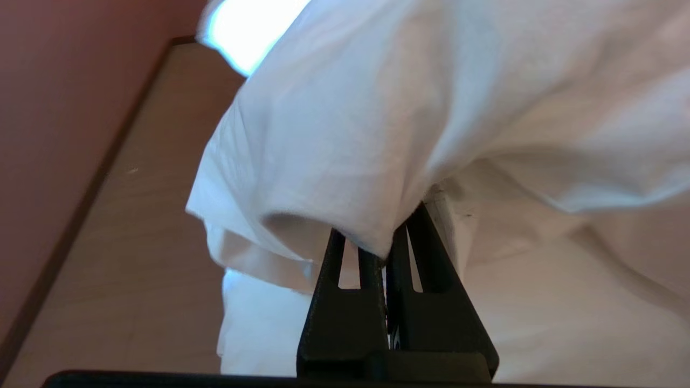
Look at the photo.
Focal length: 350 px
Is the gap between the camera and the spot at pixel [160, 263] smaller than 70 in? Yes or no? yes
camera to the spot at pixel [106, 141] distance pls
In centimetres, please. 129.6 cm
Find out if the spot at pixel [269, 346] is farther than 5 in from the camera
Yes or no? yes
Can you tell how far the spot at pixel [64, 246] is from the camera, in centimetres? 99.4 cm
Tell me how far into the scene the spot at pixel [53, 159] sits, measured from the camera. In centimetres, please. 102.5 cm
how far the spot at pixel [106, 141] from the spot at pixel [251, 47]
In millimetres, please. 1155 mm
